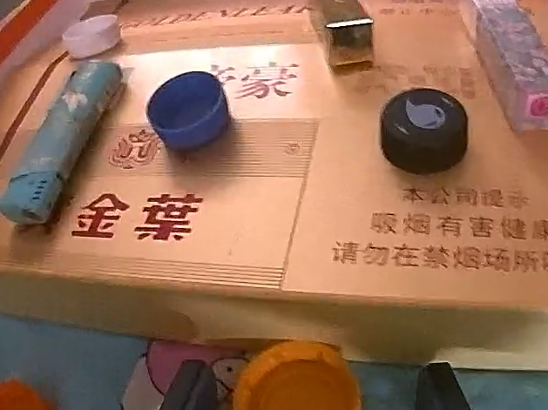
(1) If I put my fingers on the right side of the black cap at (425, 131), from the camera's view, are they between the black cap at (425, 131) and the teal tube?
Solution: no
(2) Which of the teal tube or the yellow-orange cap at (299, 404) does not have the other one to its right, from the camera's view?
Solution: the yellow-orange cap
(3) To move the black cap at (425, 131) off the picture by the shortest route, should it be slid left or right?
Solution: right
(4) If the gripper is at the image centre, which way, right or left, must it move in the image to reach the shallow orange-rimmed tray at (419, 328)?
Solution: right
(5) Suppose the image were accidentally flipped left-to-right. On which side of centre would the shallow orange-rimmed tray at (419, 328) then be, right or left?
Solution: left
